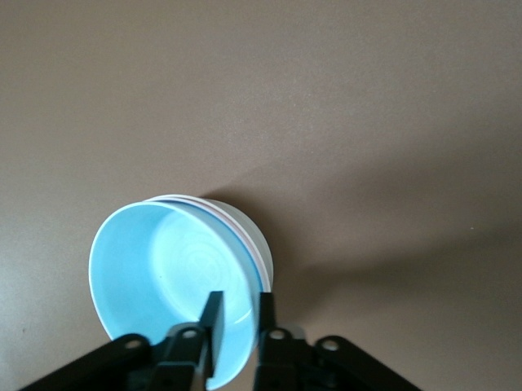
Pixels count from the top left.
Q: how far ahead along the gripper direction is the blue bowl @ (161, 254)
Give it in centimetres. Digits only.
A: 7.0
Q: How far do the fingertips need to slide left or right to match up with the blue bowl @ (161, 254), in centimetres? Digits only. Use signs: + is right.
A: -6.3
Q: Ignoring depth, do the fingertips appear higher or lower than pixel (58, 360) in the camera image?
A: higher
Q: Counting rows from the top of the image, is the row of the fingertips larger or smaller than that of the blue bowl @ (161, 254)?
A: larger
